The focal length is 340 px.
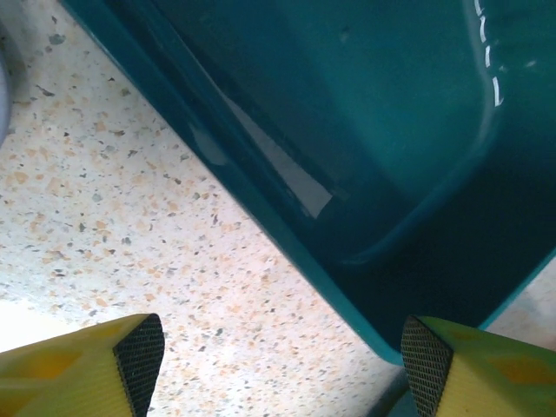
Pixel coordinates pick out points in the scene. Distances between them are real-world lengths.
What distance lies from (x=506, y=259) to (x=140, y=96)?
0.171 m

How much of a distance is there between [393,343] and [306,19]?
13.3 centimetres

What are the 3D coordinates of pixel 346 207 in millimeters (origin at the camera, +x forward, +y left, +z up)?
(166, -33, 0)

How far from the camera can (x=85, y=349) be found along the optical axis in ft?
0.228

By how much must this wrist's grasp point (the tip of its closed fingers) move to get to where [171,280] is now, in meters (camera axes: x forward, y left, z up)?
(0.055, 0.048, 0.003)

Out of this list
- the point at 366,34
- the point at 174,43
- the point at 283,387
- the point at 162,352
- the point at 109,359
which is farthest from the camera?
the point at 283,387

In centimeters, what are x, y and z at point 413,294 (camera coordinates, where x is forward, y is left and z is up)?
(16.0, -6.4, -4.1)

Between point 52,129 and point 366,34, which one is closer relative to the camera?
point 52,129

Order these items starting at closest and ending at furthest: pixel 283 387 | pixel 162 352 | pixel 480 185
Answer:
pixel 162 352 < pixel 480 185 < pixel 283 387

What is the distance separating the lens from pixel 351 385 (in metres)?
0.232

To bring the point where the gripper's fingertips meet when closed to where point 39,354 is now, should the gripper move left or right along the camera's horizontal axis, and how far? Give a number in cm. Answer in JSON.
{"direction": "left", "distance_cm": 5.0}

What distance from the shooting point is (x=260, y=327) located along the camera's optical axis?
179mm

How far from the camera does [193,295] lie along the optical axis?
0.155 m

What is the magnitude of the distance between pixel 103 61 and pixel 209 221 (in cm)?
7.1

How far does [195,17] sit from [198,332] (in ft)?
0.443

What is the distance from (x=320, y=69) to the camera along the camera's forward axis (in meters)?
0.138

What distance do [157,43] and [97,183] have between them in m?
0.054

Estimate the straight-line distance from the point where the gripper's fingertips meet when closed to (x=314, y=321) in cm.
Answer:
10.8

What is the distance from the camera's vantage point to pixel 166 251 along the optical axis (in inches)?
5.61

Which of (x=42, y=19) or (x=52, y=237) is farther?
(x=52, y=237)

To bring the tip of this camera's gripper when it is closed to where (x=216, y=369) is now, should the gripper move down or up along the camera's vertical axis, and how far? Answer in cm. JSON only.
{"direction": "down", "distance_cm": 5.1}

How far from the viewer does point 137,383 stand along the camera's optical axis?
0.079m

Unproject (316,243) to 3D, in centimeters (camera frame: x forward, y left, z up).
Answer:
(16.7, -1.9, -1.8)

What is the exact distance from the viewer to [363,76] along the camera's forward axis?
14.7cm

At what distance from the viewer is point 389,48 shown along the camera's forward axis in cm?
14.7

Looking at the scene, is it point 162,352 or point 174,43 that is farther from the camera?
point 174,43

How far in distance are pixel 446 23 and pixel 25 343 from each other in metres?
0.226
